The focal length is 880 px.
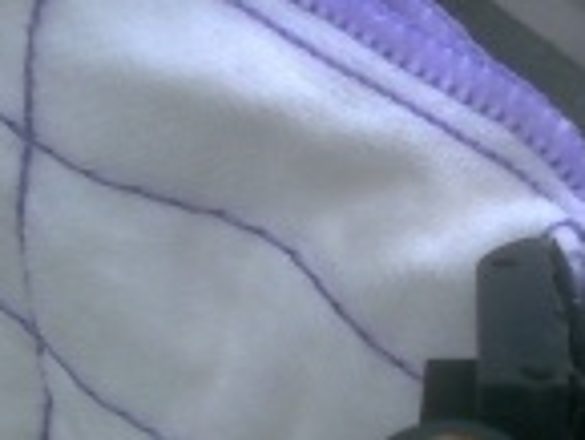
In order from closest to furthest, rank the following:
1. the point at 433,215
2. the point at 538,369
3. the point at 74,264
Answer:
1. the point at 538,369
2. the point at 433,215
3. the point at 74,264

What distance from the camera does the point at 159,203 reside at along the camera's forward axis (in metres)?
0.111

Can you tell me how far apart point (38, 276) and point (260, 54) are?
0.045 meters

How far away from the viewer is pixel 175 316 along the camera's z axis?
0.117 metres

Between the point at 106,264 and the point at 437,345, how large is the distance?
0.142ft

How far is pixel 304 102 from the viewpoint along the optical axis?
0.102 m

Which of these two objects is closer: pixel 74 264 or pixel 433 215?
pixel 433 215

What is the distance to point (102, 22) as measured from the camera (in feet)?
0.344

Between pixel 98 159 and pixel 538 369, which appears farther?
pixel 98 159

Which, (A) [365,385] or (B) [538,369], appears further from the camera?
(A) [365,385]

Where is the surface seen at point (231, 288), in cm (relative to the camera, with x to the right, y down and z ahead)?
(-0.7, 0.9, 11.2)

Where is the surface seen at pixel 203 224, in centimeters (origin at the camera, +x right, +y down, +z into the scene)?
(-1.0, 0.1, 11.0)

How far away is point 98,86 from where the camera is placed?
0.349ft

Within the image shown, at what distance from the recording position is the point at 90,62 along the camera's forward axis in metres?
0.106

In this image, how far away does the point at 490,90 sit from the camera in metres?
0.098

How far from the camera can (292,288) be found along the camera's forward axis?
0.108 meters

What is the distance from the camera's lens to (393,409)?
0.108 meters

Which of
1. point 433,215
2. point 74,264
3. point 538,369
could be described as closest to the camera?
point 538,369

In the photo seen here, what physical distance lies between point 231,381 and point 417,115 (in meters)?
0.043

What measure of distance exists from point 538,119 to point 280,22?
31mm

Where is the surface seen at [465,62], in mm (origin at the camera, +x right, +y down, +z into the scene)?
(20, -18, 98)

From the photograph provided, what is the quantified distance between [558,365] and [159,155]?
5.5 centimetres
